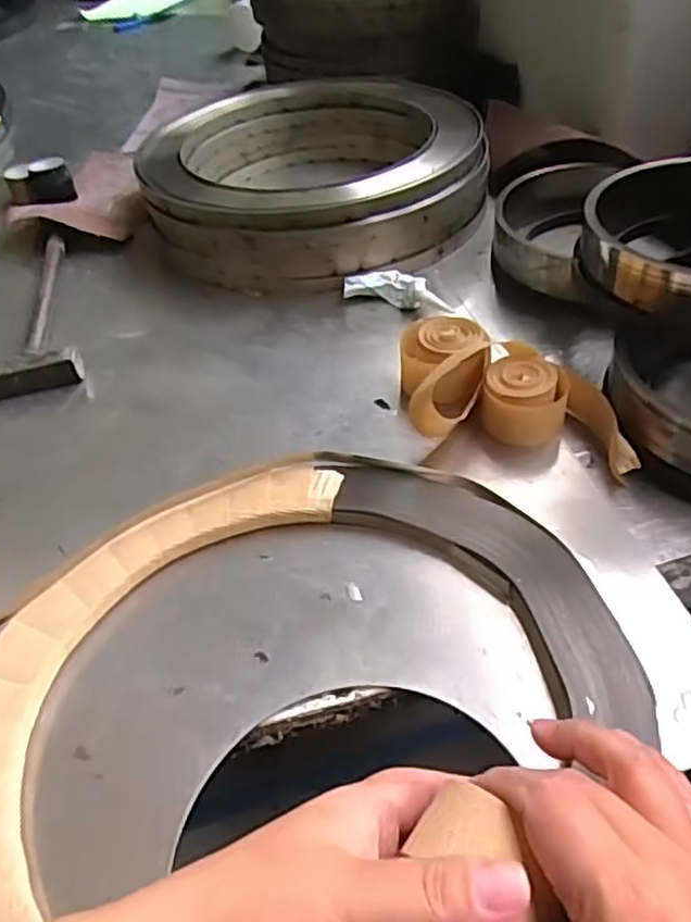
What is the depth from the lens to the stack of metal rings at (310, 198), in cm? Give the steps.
Edge pixels: (138, 187), (489, 169)
Actual size across the line of sight ≈ 33.6 cm
Size in pixels = √((489 - 138)² + (187 - 169)²) = 351 px
Focal length ≈ 730 px
Depth = focal length · actual size / size in pixels = 730 · 33.6 / 351 = 69.9 cm
